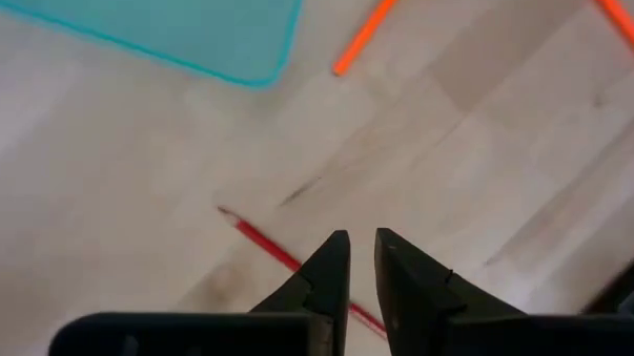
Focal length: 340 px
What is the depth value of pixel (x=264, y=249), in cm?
Pixel (x=264, y=249) sits about 23.8 cm away.

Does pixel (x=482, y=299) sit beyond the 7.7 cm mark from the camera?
No

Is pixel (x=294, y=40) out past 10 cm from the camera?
Yes

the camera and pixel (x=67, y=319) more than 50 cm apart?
No

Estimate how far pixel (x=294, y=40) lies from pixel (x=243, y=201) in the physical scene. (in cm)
Estimated: 11.4 cm.

